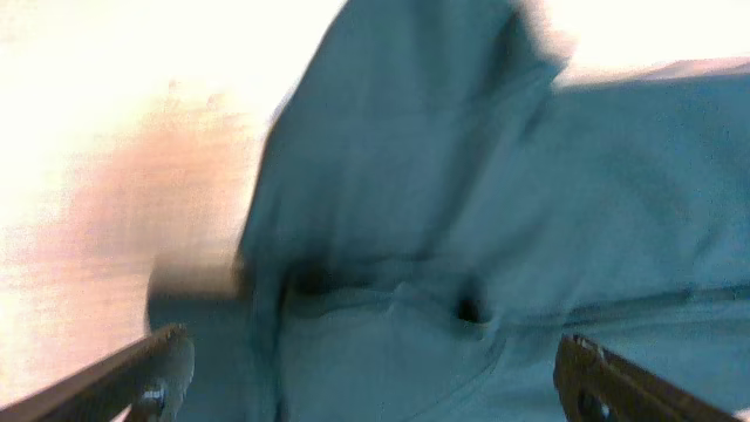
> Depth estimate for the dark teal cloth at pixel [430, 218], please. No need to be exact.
258 mm.
